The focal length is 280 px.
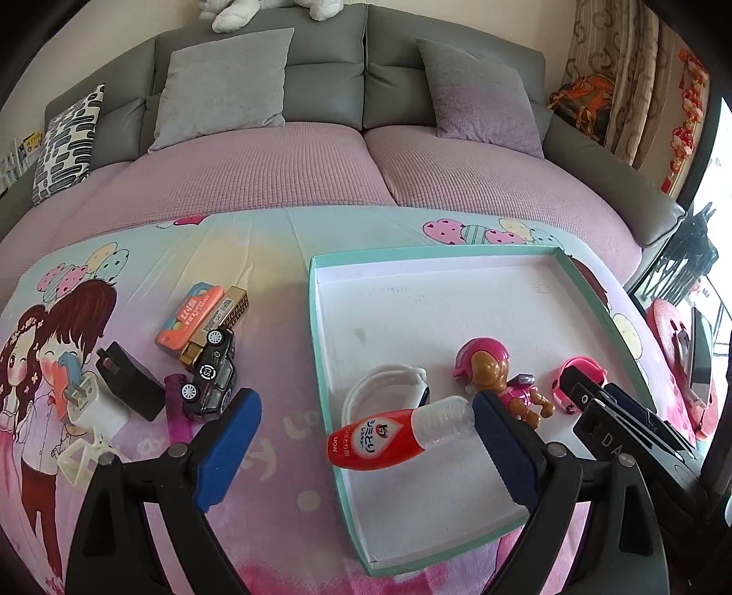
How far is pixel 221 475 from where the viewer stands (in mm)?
71

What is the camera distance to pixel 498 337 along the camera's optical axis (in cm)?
22.5

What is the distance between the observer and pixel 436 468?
0.158 m

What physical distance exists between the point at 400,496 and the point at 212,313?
18.9 cm

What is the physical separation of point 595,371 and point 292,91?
3.038ft

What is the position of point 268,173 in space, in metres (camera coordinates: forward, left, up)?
(0.404, 0.158, 0.234)

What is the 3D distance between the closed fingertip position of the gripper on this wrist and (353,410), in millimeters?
46

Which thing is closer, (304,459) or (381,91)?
(304,459)

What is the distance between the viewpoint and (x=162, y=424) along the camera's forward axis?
0.160m

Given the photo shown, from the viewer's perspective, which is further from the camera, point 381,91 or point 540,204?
point 381,91

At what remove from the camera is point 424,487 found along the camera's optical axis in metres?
0.151

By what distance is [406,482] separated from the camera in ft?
0.500

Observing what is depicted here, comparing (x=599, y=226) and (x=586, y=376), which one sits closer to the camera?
(x=586, y=376)

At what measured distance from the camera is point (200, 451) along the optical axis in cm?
6.8

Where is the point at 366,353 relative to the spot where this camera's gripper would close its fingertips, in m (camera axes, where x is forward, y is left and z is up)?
(0.078, -0.002, 0.006)

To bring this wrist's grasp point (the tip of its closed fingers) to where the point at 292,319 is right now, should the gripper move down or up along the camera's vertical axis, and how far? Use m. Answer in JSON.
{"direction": "up", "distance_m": 0.032}

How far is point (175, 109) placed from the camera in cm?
47.3

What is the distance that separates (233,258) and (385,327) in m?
0.170

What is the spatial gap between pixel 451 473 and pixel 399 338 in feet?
0.357

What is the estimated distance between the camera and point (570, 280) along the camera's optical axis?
0.874 ft

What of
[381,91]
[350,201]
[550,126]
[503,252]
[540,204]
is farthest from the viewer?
[550,126]

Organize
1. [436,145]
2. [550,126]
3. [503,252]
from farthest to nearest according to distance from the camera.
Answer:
[550,126] → [436,145] → [503,252]

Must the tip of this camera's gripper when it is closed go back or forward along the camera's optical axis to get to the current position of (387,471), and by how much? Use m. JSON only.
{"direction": "forward", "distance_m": 0.026}

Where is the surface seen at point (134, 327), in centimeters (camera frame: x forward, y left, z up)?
(19.9, 21.6, -1.2)

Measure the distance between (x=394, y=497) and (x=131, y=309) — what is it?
28.5cm

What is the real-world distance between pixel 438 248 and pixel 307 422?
186 mm

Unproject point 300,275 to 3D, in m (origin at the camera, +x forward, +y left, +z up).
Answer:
(0.255, 0.059, 0.037)
